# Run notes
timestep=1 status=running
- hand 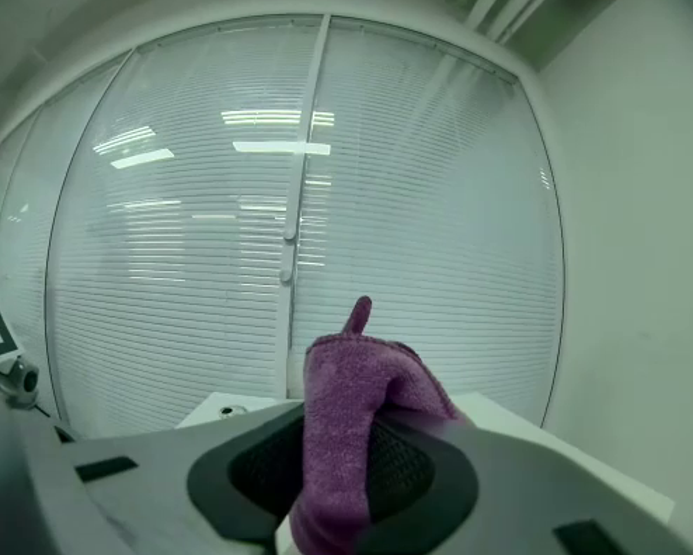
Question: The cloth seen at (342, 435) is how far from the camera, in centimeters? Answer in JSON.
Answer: {"estimate_cm": 6.5}

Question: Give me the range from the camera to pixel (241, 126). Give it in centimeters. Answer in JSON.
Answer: {"estimate_cm": 56.7}

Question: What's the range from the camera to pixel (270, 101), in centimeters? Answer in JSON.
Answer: {"estimate_cm": 58.7}

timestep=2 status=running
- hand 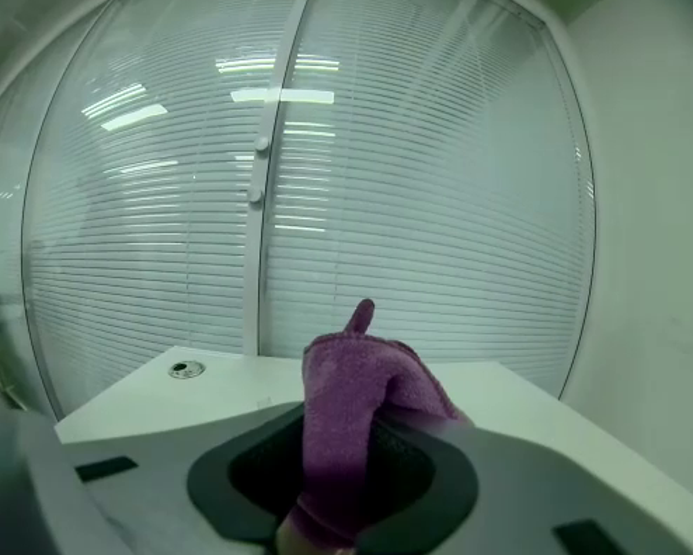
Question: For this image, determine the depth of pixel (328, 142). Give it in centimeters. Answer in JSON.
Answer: {"estimate_cm": 42.1}

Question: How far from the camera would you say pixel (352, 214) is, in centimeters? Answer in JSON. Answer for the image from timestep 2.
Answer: {"estimate_cm": 44.2}

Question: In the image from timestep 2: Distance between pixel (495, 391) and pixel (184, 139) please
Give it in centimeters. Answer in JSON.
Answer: {"estimate_cm": 89.0}

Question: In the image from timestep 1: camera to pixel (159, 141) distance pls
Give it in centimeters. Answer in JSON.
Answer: {"estimate_cm": 52.5}

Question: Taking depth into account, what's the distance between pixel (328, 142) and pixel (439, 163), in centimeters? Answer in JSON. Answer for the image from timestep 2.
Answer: {"estimate_cm": 25.8}

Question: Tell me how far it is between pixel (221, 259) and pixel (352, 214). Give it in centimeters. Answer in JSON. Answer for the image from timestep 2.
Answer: {"estimate_cm": 29.5}

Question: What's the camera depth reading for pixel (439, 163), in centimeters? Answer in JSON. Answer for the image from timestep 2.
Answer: {"estimate_cm": 45.4}

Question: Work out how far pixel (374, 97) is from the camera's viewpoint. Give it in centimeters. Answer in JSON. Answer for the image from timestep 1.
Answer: {"estimate_cm": 65.3}

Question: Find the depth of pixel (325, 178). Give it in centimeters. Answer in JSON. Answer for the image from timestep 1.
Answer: {"estimate_cm": 59.5}

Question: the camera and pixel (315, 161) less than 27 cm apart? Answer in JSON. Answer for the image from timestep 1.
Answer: {"estimate": false}

